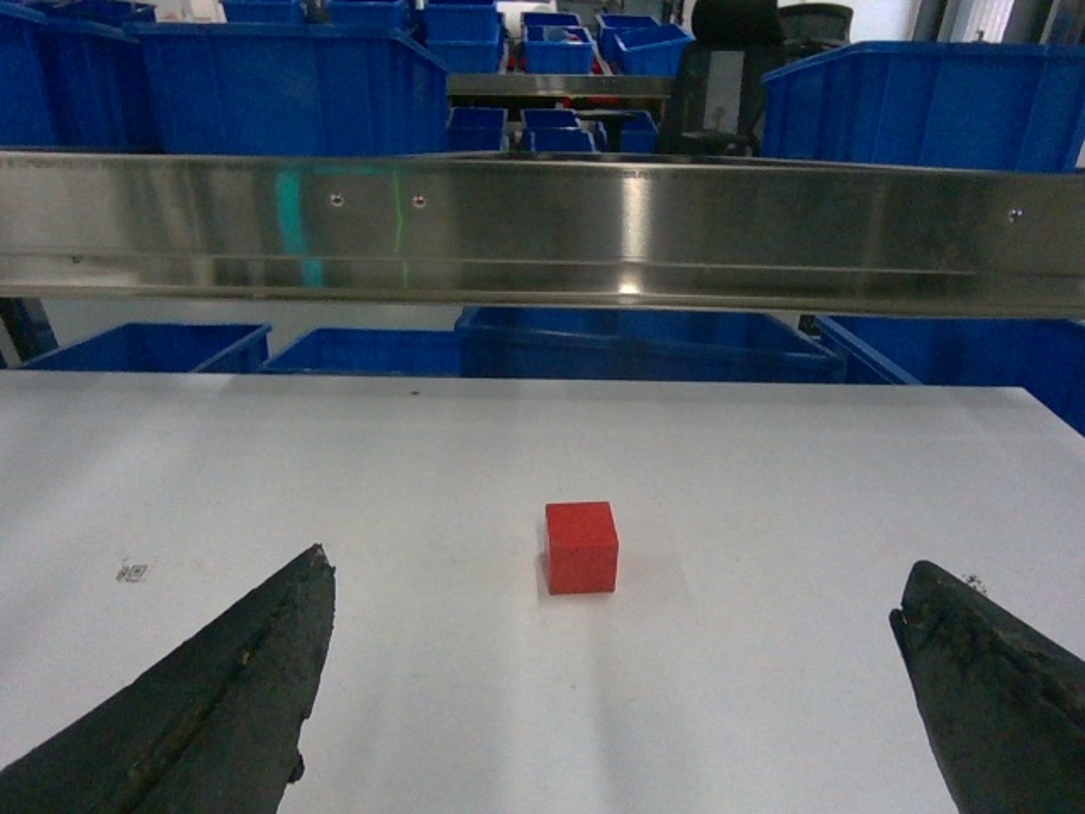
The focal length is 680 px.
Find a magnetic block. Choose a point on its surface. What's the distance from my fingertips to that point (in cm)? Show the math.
Where the fingertips would meet: pixel (616, 576), depth ≈ 10.1 cm
Magnetic block: pixel (578, 546), depth ≈ 34.9 cm
Forward = object depth - fingertip depth = 34.9 - 10.1 = 24.8 cm
Right of the fingertips ≈ 0.3 cm
Down from the fingertips ≈ 4.1 cm
Total distance = √(forward² + right² + down²) = √(24.8² + 0.3² + 4.1²) = 25.1 cm
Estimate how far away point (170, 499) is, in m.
0.431
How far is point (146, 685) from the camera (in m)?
0.072
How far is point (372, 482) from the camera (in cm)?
44.8
